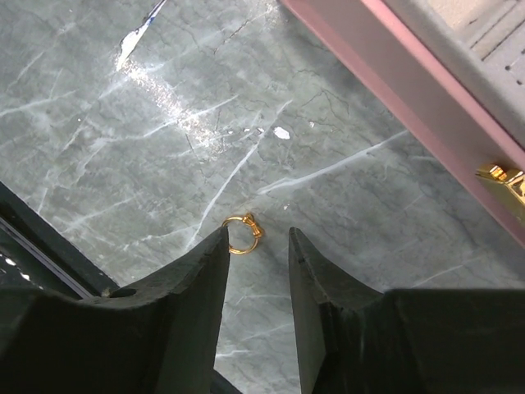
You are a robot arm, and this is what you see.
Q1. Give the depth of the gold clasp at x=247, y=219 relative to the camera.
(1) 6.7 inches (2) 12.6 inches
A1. 1

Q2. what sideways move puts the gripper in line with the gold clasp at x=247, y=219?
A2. Left 0.2 inches

